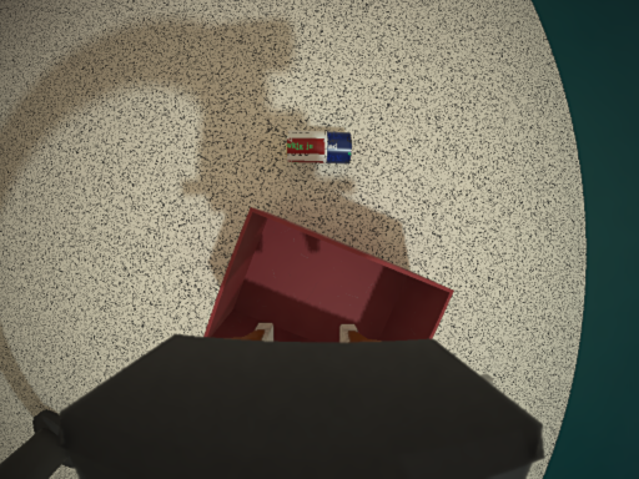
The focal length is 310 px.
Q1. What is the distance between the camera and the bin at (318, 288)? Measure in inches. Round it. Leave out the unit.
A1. 10

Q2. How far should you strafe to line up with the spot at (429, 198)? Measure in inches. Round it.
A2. 4 to the right

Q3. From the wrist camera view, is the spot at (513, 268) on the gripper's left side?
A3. No.

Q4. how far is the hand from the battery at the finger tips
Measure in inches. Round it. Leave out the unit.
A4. 5

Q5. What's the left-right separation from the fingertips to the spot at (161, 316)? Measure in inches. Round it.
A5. 5 to the left

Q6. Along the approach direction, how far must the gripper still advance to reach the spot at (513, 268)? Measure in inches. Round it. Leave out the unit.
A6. 4

